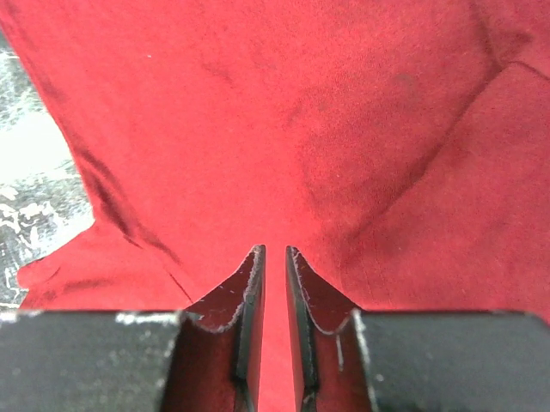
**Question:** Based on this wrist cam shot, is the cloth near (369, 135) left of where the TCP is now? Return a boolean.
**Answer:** false

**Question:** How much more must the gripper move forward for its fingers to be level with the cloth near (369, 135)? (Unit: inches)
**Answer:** 1.8 inches

